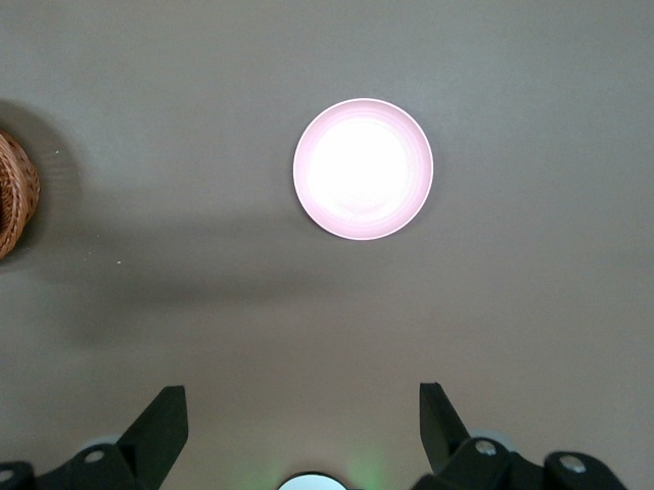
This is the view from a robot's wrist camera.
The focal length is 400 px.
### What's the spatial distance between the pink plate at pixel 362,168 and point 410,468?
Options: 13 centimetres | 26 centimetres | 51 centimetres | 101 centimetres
51 centimetres

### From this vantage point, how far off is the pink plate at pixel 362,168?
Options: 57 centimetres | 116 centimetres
57 centimetres

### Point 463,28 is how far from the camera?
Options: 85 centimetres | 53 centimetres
53 centimetres

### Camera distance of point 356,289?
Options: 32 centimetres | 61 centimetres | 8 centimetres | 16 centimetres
61 centimetres

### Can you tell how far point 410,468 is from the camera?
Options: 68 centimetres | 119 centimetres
68 centimetres

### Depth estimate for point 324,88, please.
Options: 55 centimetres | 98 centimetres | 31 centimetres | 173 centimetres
55 centimetres

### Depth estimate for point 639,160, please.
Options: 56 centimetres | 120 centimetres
56 centimetres

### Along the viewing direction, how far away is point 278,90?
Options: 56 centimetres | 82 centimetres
56 centimetres

